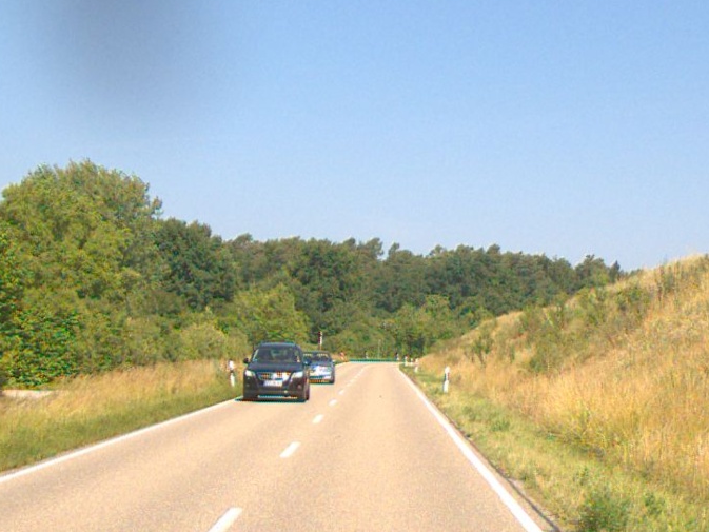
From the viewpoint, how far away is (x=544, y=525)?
579 inches

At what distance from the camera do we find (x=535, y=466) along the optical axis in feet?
69.9

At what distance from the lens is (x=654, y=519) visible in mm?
14183

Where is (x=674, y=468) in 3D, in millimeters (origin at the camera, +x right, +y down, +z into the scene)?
(3883, 2331, 20406)

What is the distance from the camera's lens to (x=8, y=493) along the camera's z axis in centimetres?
1698

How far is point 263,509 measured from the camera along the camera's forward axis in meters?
16.1

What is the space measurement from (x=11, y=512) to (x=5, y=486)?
2.90 metres

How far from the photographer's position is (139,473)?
19.8 m

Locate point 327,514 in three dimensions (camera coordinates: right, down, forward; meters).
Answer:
(-0.25, 2.18, 15.61)

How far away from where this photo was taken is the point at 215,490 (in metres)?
17.8

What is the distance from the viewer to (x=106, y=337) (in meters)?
77.6

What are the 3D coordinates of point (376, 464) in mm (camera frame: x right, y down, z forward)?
(296, 2485, 22298)

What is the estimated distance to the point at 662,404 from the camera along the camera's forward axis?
24.2 metres
